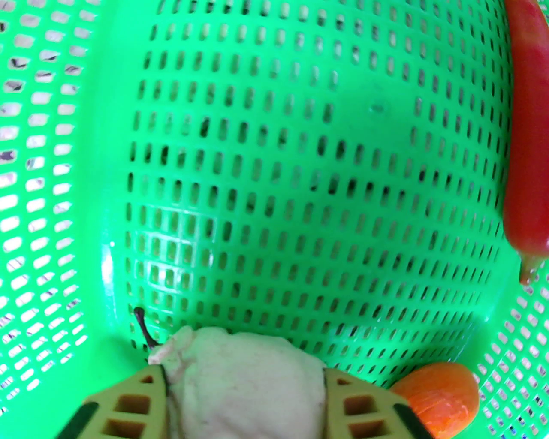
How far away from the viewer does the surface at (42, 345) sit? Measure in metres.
about 0.088 m
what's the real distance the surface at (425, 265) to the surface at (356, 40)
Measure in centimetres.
about 9.0 cm
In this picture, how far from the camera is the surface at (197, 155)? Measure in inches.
about 3.8 in
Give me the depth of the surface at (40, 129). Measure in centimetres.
about 7.2 cm
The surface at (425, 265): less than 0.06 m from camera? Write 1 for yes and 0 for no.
0
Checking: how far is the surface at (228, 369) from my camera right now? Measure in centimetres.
about 7.2 cm
